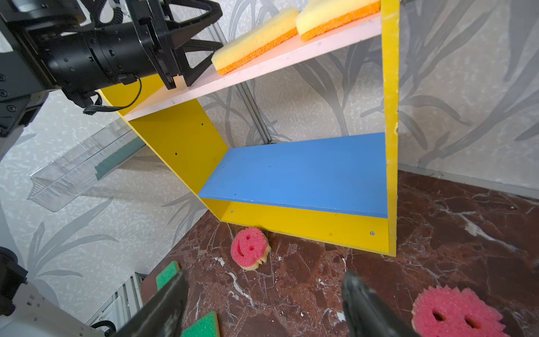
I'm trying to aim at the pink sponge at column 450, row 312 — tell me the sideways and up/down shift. Right 27.9 cm, down 21.4 cm
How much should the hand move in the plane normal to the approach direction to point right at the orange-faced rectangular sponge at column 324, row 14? Right 6.2 cm, up 13.0 cm
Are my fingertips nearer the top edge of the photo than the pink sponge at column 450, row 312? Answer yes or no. Yes
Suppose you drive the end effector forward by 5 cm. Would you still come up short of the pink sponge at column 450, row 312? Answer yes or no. Yes
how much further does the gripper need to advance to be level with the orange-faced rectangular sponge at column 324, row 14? 16.0 cm
